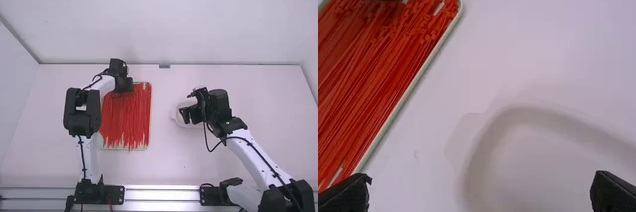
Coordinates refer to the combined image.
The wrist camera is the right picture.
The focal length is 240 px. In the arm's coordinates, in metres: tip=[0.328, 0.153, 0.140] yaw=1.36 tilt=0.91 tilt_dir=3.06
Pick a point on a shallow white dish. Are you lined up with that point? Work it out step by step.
Shallow white dish: at (545, 151)
Where the gripper would land if lowered straight down: (509, 201)
Gap right in the image ≈ 0.043 m
Gap up in the image ≈ 0.050 m
Image right, in the arm's axes = (cos(yaw), sin(yaw)) = (cos(1.36), sin(1.36)) = (0.209, 0.978)
Image up, in the arm's axes = (-sin(yaw), cos(yaw)) = (-0.978, 0.209)
Move = gap right · image right + gap up · image up = 0.043 · (0.209, 0.978) + 0.050 · (-0.978, 0.209) = (-0.040, 0.053) m
New position = tip + move = (0.328, 0.153) + (-0.040, 0.053) = (0.288, 0.206) m
Distance to move = √((-0.040)² + 0.053²) = 0.066 m
Lined up (within 0.02 m)? 0.066 ≥ 0.02, so no
